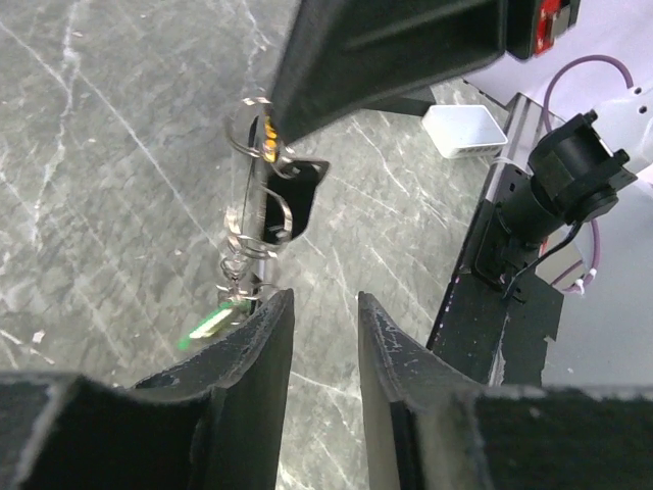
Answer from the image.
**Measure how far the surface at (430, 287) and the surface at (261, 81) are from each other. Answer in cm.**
They're about 29.6 centimetres apart.

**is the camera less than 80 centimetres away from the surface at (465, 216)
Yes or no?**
yes

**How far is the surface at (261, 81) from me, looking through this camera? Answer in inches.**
Its depth is about 19.8 inches.

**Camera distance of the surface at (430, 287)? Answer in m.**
0.431 metres, roughly.

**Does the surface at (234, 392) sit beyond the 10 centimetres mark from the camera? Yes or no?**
no

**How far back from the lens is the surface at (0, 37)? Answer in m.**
0.415 metres, roughly.

